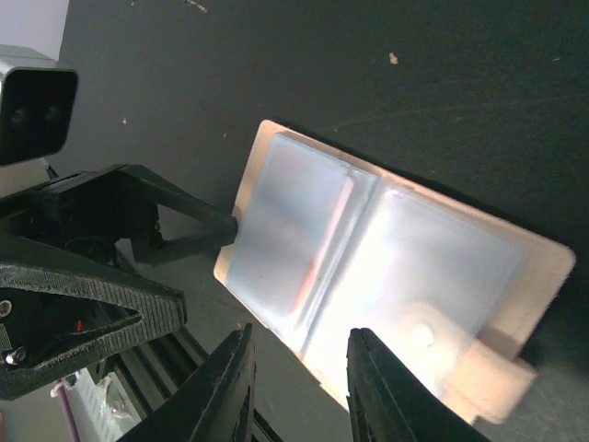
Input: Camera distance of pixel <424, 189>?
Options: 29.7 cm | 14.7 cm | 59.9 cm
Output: 14.7 cm
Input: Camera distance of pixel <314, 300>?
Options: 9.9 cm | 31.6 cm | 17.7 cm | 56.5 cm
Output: 17.7 cm
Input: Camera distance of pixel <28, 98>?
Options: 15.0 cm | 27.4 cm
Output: 15.0 cm
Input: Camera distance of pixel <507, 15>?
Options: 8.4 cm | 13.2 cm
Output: 13.2 cm
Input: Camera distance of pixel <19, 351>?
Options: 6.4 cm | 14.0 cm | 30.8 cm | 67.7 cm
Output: 14.0 cm
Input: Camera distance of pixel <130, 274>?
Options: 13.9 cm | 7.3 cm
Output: 13.9 cm
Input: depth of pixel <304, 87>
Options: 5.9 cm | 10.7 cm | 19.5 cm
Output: 19.5 cm
